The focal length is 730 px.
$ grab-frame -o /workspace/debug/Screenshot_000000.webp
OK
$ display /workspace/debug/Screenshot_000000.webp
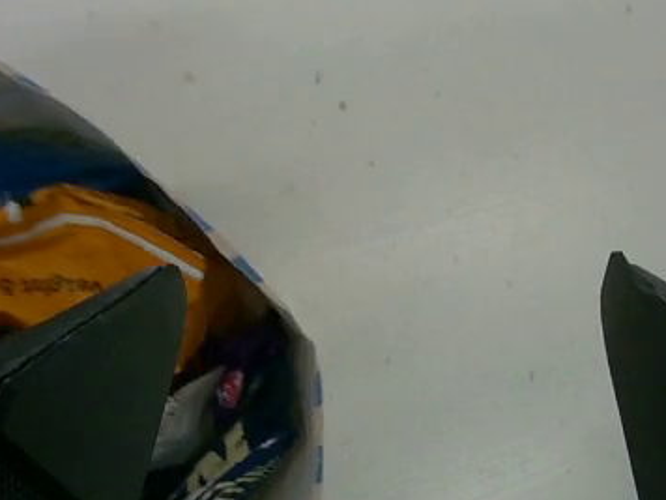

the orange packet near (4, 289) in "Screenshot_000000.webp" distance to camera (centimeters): 27.2
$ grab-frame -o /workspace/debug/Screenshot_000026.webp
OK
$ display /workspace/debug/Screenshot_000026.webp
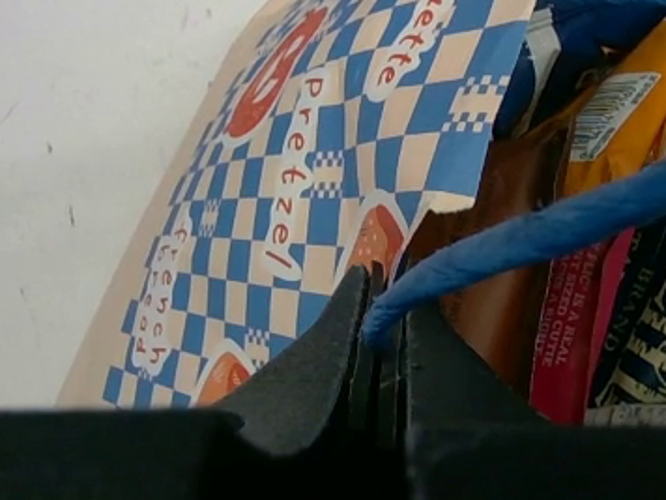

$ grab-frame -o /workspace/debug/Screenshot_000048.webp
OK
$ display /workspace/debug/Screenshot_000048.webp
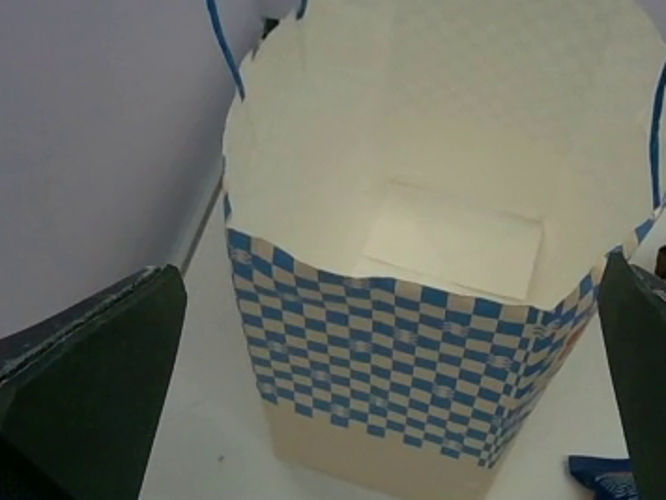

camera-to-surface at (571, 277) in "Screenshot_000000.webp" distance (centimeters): 51.2
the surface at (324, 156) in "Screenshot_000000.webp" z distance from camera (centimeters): 51.5
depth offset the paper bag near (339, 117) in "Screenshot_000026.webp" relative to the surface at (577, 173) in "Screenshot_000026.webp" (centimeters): -3.4
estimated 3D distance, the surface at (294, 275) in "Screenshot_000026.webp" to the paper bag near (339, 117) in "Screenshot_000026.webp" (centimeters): 4.4
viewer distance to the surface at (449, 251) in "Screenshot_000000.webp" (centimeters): 51.0
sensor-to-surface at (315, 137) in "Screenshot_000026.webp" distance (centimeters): 19.7
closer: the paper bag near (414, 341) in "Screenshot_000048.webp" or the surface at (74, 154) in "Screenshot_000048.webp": paper bag near (414, 341) in "Screenshot_000048.webp"
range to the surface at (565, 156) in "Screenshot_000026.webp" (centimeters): 22.3
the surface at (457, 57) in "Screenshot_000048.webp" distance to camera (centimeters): 52.6
